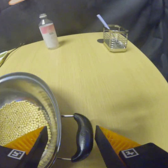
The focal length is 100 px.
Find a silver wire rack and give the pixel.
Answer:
(116, 38)

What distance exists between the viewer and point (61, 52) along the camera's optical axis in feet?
1.282

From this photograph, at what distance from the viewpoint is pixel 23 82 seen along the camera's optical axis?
7.79 inches

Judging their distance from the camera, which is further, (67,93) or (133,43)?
(133,43)

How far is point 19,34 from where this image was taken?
46.3cm

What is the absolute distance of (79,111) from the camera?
21.2 centimetres

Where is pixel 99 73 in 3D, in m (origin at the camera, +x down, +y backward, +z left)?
(-0.034, -0.290, -0.046)

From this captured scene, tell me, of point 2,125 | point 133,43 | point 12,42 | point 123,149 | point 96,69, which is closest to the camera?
point 123,149

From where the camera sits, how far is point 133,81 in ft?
0.858

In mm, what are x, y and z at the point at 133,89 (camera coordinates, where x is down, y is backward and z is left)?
(14, -245, -133)

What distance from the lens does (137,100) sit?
0.726ft

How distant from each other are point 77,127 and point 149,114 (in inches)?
6.78

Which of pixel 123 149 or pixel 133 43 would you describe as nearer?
pixel 123 149

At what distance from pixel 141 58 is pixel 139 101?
222 millimetres

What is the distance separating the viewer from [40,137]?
100mm

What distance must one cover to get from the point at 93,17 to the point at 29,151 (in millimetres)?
654

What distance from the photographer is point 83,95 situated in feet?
0.790

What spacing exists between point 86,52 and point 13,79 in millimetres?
284
